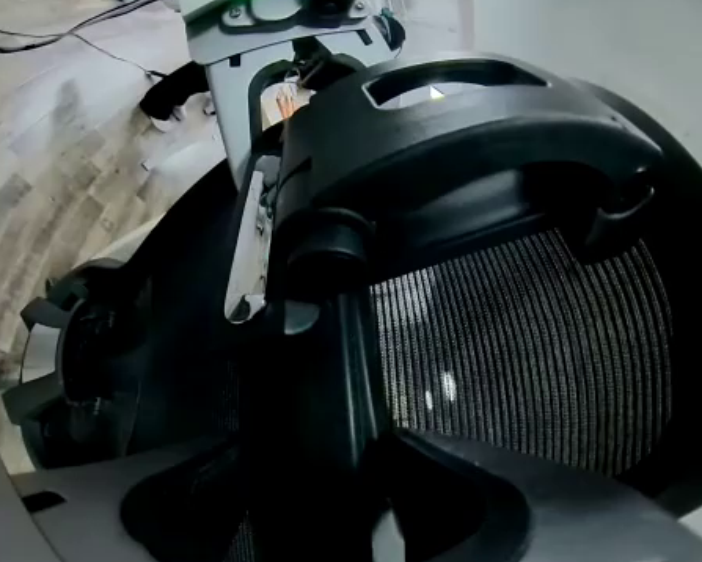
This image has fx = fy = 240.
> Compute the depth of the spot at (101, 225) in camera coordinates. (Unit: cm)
89.2 cm.
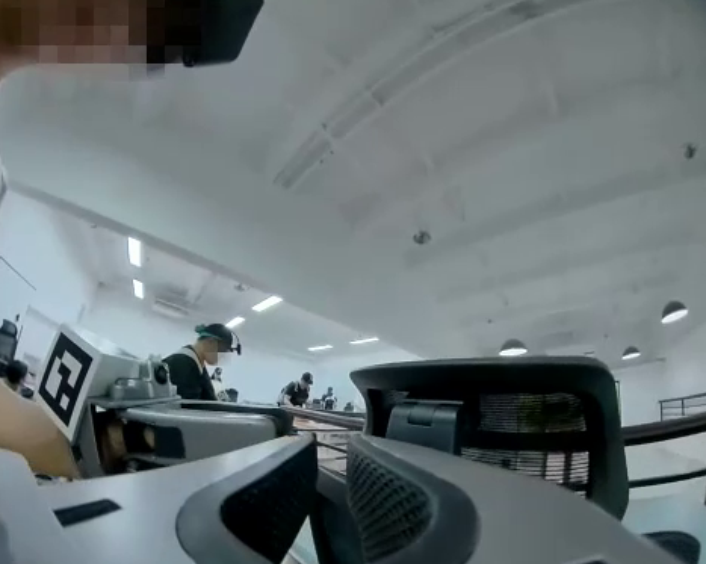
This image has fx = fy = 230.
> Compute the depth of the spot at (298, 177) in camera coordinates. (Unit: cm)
311.9 cm.
